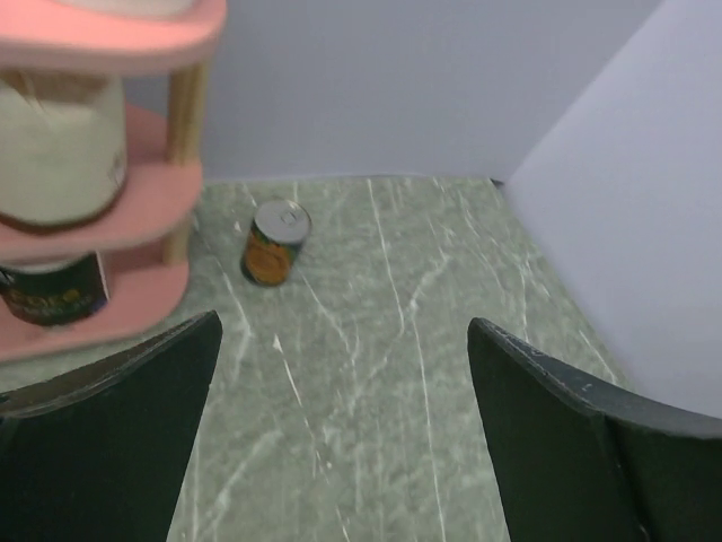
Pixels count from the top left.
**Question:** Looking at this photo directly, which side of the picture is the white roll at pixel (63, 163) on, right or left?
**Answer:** Left

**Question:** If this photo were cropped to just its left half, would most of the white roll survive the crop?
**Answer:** Yes

